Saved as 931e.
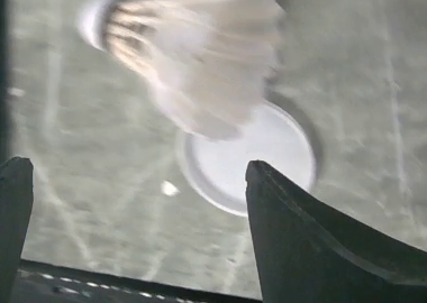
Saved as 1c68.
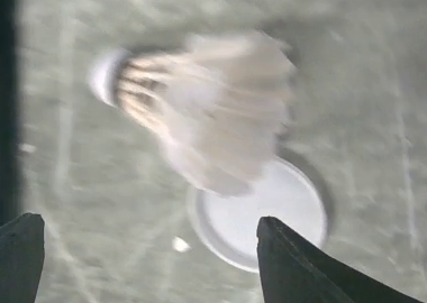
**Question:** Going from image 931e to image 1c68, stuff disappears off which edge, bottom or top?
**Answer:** bottom

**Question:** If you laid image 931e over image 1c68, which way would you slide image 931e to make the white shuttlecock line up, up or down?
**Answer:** down

